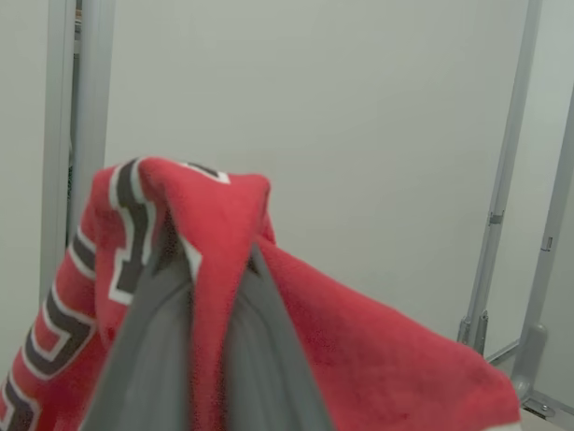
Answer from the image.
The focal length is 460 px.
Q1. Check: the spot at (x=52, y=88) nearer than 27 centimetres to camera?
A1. nope

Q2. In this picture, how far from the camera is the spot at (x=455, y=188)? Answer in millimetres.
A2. Roughly 1069 millimetres.

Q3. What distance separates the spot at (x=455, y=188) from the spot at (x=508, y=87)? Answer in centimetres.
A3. The distance is about 27.1 centimetres.

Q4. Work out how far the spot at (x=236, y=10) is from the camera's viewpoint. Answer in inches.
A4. The camera is 23.6 inches from the spot at (x=236, y=10).

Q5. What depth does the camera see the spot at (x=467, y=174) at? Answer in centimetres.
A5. 108.6 centimetres, roughly.

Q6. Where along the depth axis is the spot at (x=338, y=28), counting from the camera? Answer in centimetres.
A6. I'd say 72.3 centimetres.

